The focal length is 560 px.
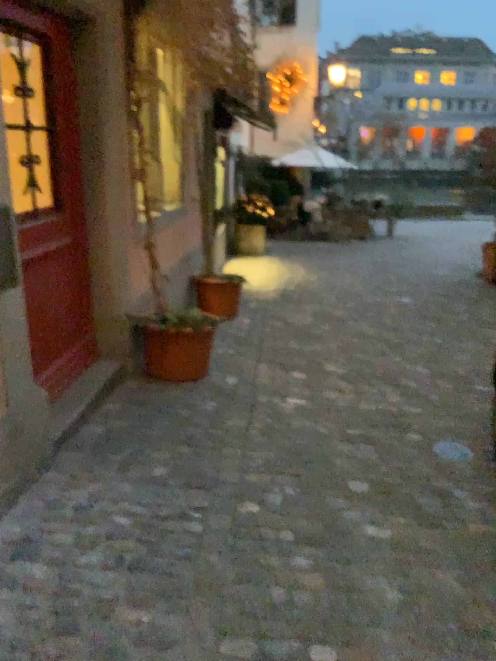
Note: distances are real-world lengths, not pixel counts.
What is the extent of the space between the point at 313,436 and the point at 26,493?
137 centimetres

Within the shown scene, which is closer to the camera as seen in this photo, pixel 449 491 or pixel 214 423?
pixel 449 491

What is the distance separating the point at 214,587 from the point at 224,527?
12.3 inches

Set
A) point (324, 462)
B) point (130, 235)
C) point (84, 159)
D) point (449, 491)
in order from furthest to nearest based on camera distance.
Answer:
point (130, 235)
point (84, 159)
point (324, 462)
point (449, 491)

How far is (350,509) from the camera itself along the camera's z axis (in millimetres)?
2210

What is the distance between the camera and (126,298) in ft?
11.5

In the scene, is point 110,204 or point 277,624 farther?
point 110,204

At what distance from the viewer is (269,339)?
4576 mm

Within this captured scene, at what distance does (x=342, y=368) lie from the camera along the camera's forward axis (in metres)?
3.95

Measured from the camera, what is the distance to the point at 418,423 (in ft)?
10.0

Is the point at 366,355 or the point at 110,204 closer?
the point at 110,204

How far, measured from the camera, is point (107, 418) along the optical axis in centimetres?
293

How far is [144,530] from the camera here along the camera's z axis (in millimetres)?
2015

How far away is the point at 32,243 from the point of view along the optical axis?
259 cm

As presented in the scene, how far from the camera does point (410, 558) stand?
192 cm

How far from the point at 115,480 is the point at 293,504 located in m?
0.74

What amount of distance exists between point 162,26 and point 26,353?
224 cm

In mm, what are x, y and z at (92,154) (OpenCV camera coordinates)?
(-878, -990, 3130)

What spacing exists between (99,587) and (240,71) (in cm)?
372

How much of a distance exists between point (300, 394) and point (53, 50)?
2.30 m

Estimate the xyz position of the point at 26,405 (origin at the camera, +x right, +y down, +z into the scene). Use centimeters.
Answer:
(-89, 30, 225)

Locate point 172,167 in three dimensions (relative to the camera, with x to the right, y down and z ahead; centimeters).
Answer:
(-64, -139, 476)

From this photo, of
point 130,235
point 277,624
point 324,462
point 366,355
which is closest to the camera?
point 277,624
